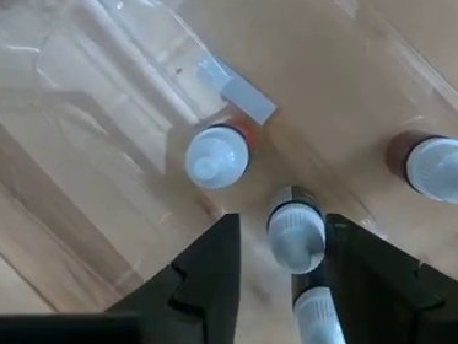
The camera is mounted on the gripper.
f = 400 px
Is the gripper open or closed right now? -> The gripper is open, with a gap between its two fingers.
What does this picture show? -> It shows a black gripper reaching toward small white-capped bottles among clear plastic on a wooden surface.
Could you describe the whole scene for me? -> Several small bottles with white ridged caps stand or lie on a light brown wooden surface, seen from above. Clear, shiny plastic that looks like packaging is spread across much of the view. The dark fingers of a gripper reach in from the bottom edge, on either side of one of the bottles.
